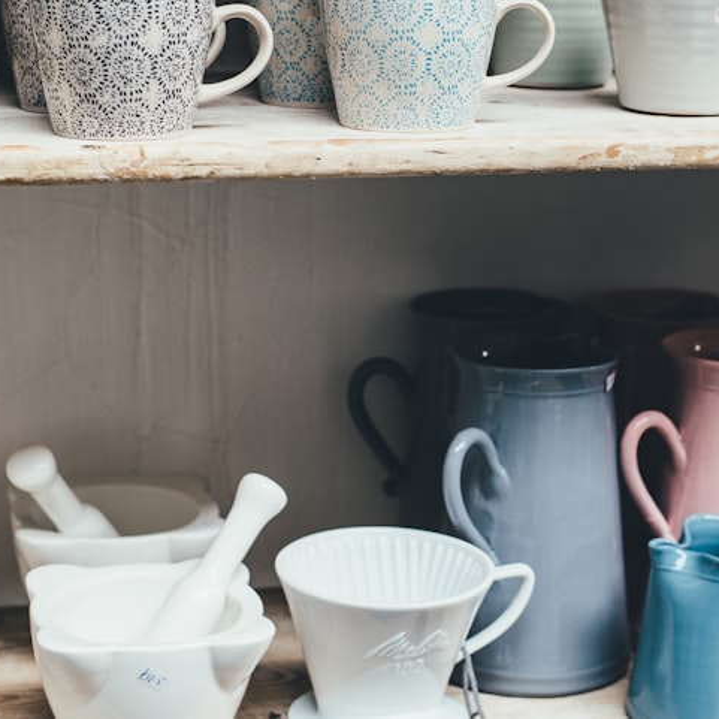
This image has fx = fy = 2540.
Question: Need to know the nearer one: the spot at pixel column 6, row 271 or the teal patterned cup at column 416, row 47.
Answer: The teal patterned cup at column 416, row 47

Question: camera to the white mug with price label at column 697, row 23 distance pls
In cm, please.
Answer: Around 137.8 centimeters

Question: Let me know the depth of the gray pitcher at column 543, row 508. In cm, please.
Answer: Around 145.1 centimeters

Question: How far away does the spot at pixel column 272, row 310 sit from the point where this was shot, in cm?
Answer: Around 159.8 centimeters

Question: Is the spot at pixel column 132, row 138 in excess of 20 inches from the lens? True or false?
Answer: True

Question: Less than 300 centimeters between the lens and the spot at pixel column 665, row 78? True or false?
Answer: True

